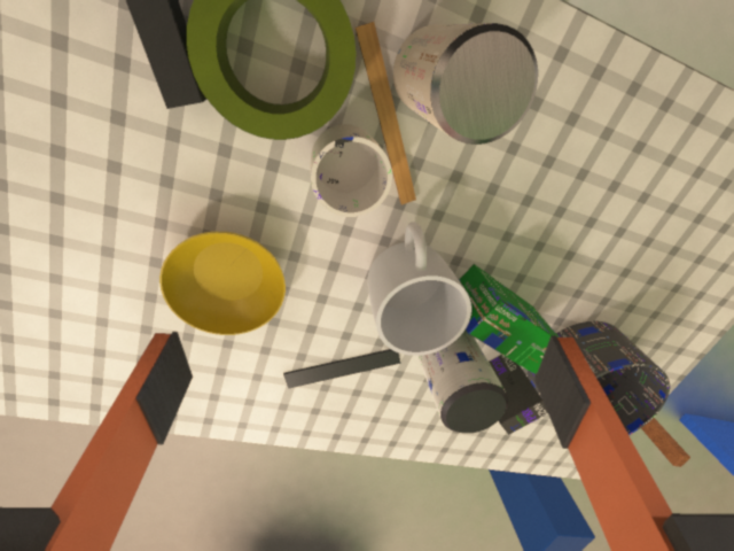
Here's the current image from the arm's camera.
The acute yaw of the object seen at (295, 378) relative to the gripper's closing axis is 10°.
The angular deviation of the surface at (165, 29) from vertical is 90°.
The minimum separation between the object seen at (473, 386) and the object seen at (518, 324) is 1 centimetre.
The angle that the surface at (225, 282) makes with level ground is 0°.
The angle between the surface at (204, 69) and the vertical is 90°.
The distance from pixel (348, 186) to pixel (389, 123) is 7 centimetres.
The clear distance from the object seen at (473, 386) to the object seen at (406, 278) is 1 centimetre.
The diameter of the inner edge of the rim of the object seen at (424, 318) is 8 centimetres.
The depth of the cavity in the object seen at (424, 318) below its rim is 7 centimetres.
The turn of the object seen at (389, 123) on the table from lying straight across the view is 74°.
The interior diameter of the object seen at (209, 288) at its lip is 11 centimetres.
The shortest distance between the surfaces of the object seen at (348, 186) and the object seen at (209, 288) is 7 centimetres.
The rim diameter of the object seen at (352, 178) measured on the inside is 6 centimetres.
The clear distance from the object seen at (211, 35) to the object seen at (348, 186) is 1 centimetre.
